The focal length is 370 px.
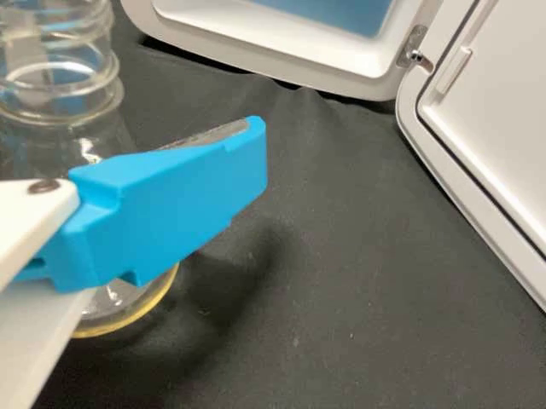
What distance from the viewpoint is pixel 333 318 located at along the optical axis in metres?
0.201

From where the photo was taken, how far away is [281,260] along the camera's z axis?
0.219 m

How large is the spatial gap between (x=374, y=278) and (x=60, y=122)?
18.3 cm

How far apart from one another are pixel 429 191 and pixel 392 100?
125 millimetres

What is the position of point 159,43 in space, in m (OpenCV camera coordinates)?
(-0.104, -0.154, 0.354)

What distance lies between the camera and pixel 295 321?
0.639ft

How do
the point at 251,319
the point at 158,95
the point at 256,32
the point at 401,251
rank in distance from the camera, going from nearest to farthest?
the point at 251,319 < the point at 401,251 < the point at 158,95 < the point at 256,32

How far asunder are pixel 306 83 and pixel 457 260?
7.93 inches

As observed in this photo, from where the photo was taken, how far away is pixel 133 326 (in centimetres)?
17.6

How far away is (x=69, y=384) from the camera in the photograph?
15.5 cm

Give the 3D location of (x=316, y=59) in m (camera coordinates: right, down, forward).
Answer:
(0.042, -0.131, 0.335)

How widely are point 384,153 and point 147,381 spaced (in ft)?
0.799

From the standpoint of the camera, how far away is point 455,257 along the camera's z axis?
0.250 m

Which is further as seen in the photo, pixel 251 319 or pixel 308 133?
pixel 308 133

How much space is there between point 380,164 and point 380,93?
0.273ft

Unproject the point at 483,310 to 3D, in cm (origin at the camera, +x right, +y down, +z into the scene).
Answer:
(12.8, 6.3, 22.5)

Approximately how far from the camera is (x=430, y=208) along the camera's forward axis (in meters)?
0.278

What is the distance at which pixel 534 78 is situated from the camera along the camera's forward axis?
22.7 centimetres

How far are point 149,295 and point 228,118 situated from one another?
170mm

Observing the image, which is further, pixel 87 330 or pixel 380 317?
pixel 380 317

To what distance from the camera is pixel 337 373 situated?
0.182 metres

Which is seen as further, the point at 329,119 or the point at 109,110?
the point at 329,119

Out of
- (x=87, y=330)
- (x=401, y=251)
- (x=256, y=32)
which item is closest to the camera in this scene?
(x=87, y=330)
